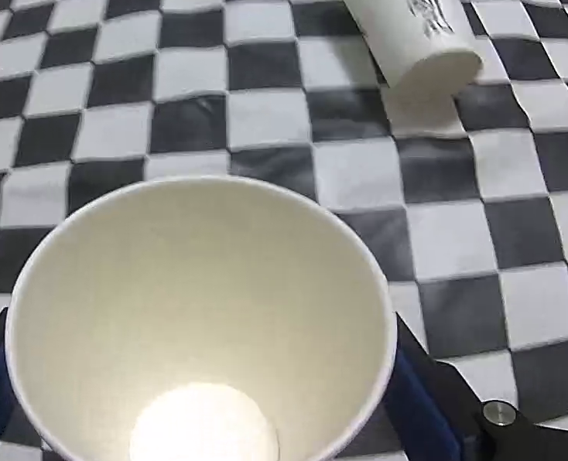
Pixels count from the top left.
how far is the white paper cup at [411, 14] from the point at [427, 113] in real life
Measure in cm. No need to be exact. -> 6
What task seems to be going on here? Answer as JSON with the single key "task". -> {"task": "handling paper cups"}
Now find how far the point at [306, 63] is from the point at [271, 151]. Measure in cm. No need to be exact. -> 7
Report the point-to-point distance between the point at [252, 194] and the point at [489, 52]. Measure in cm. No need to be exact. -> 25
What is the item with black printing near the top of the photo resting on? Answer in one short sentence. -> It is resting on a black and white checkered cloth.
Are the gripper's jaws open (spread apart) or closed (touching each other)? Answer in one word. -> Open
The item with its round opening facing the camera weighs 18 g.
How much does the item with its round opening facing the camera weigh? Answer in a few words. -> 18 g
